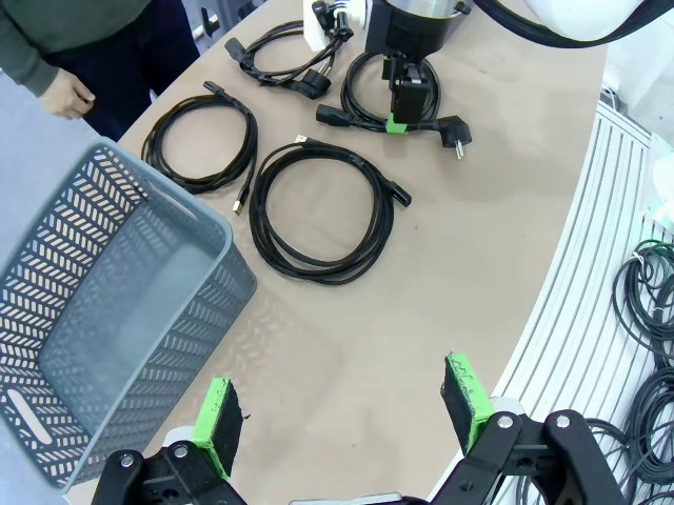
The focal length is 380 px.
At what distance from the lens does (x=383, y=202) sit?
41.9 centimetres

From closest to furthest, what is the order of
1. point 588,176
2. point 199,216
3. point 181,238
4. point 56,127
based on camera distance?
point 199,216, point 181,238, point 588,176, point 56,127

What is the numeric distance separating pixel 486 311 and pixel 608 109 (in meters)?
0.628

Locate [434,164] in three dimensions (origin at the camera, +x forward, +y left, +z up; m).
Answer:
(0.447, -0.120, 0.114)

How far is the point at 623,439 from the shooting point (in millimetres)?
433

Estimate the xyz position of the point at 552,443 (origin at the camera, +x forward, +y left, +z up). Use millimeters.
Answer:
(84, -59, -51)

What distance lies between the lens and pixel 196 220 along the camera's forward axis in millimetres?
350

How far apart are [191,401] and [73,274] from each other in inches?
8.73

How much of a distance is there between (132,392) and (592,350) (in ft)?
2.035

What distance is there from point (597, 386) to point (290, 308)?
0.493m

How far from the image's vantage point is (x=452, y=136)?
42.5 centimetres

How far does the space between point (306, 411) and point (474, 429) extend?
11.60 inches

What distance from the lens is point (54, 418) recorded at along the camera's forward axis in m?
0.323

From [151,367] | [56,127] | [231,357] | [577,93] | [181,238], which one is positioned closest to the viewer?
[151,367]

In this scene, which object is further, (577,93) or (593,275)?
(593,275)

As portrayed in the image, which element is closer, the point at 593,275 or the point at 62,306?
the point at 62,306

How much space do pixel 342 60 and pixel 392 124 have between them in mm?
163

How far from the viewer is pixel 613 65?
1.015 metres

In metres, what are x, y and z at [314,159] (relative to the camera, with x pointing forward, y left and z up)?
(0.458, 0.027, 0.121)

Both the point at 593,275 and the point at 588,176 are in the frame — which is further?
the point at 588,176

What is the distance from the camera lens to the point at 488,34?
526mm

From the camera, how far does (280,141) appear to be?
1.539 ft

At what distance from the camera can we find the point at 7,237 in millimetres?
1339
